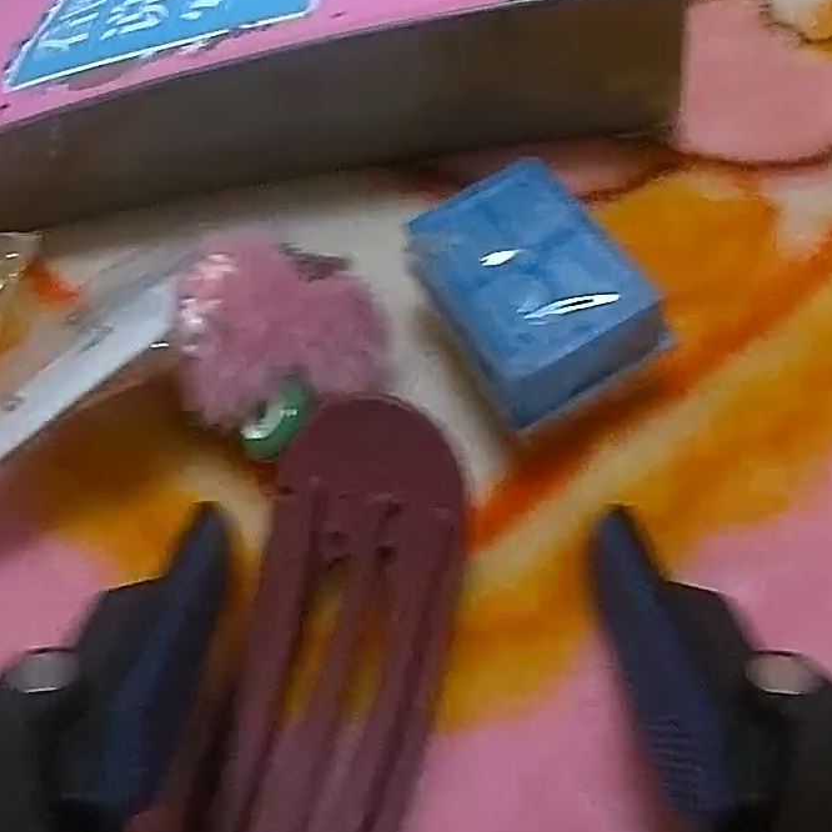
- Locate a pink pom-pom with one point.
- (270,325)
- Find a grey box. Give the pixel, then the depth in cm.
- (295,113), 16.6 cm
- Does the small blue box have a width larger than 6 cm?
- No
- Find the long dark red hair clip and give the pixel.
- (332,700)
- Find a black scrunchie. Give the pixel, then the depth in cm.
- I don't see the black scrunchie anywhere in the frame.
